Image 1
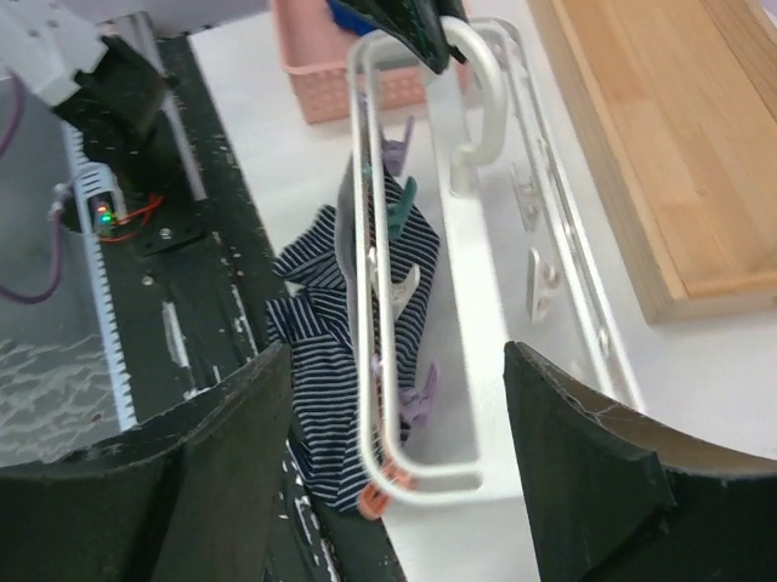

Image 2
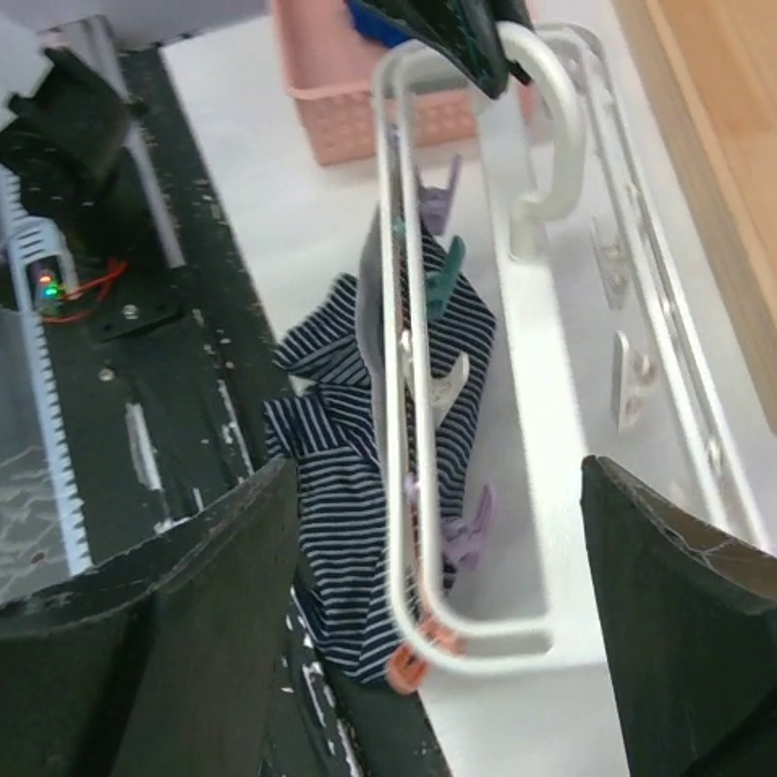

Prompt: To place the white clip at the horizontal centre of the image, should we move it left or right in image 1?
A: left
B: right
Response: A

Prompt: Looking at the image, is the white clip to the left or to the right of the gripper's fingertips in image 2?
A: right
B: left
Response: A

